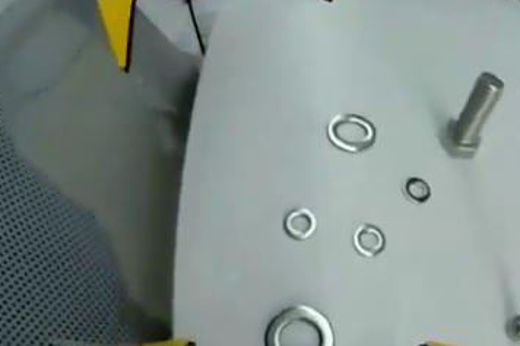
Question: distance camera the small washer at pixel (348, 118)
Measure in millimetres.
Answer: Its depth is about 224mm.

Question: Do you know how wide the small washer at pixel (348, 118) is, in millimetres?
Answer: Approximately 35mm.

